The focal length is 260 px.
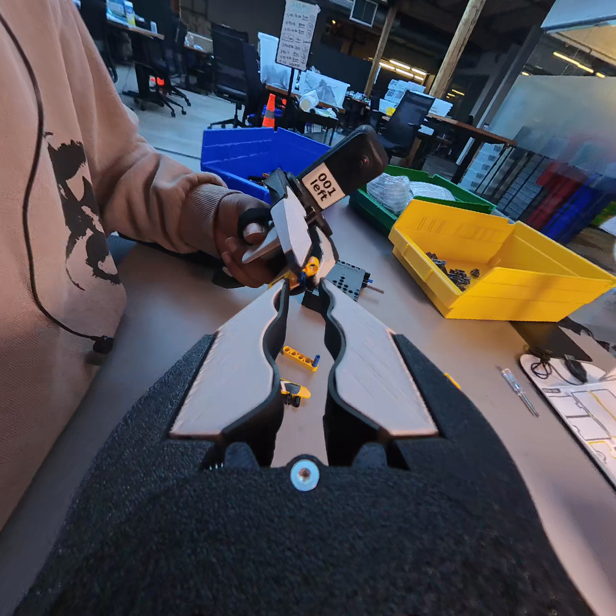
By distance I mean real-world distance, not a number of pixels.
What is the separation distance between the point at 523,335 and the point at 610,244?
19.554 feet

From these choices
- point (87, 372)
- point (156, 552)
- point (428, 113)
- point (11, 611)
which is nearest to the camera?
point (156, 552)

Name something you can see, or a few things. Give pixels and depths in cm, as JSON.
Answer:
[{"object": "black perforated block", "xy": [346, 278], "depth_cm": 36.0}, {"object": "small yellow-and-black assembly", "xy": [295, 391], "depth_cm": 22.9}, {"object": "beige sleeve", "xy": [160, 200], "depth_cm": 29.6}, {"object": "green bin", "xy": [430, 186], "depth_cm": 64.9}, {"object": "screwdriver", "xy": [520, 393], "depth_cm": 30.9}, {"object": "grey table", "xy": [433, 350], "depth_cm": 33.2}]

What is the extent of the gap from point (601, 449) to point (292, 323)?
0.351 metres

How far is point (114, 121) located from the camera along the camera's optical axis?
0.279 m

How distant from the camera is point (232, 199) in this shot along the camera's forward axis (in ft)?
0.902

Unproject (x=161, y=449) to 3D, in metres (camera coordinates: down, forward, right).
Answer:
(0.032, 0.060, -0.034)

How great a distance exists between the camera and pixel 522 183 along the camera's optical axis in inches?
172.18

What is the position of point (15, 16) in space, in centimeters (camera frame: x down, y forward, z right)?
(-18.5, 16.4, -18.5)

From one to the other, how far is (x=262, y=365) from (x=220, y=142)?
0.556 metres

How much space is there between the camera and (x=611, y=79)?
10.647 feet

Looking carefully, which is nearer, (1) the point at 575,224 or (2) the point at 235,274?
(2) the point at 235,274

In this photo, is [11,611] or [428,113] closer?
[11,611]

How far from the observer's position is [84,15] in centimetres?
228.8

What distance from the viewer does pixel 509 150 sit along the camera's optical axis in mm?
4580

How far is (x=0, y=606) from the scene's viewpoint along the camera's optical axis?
0.393ft

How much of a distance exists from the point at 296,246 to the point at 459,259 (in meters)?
0.539

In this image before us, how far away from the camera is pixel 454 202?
543 millimetres
